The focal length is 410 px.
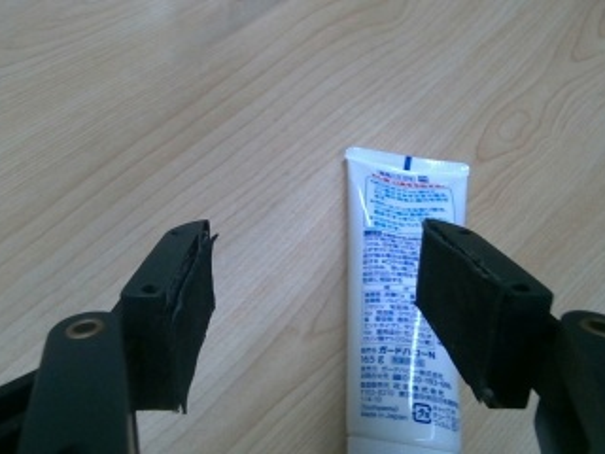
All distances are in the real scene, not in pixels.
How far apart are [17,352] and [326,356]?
5.22 inches

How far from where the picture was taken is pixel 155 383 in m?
0.071

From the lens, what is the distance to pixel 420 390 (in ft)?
0.467

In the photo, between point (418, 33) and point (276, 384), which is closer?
point (276, 384)

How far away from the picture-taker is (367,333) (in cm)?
15.6

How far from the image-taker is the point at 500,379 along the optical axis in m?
0.075

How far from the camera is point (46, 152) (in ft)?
0.663

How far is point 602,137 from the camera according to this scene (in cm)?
23.1

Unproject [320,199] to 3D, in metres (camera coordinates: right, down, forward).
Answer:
(0.009, -0.014, 0.205)

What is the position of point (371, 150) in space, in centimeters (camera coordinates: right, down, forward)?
(3.4, -3.8, 20.9)

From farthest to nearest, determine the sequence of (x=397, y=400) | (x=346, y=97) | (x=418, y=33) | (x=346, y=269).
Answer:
(x=418, y=33) > (x=346, y=97) > (x=346, y=269) > (x=397, y=400)

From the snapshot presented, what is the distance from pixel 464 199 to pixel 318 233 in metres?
0.071

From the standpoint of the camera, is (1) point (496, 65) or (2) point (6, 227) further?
(1) point (496, 65)

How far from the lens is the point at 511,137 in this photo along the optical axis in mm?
227

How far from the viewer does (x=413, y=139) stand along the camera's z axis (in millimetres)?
222

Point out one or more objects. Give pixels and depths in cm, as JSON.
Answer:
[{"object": "tube", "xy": [392, 284], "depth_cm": 16.4}]

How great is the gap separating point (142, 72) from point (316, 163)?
112mm

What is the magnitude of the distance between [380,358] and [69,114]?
7.76 inches
